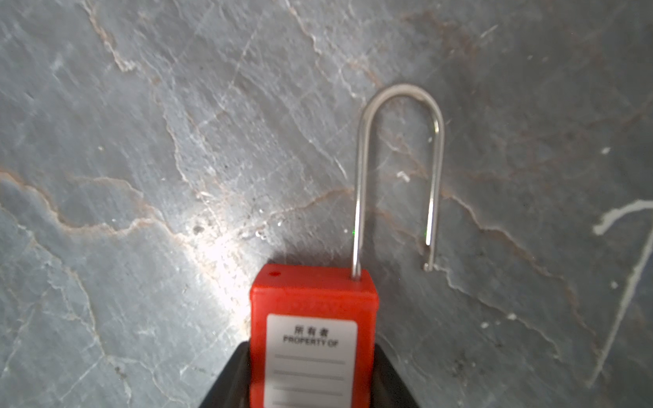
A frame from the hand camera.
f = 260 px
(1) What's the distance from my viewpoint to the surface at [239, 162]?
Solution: 9.3 cm
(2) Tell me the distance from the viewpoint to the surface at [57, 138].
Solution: 9.1 cm
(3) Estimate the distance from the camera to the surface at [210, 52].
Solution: 8.8 cm
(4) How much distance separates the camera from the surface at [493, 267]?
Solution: 9.9 cm
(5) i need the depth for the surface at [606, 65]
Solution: 9.0 cm
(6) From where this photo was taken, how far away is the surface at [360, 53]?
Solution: 8.8 cm
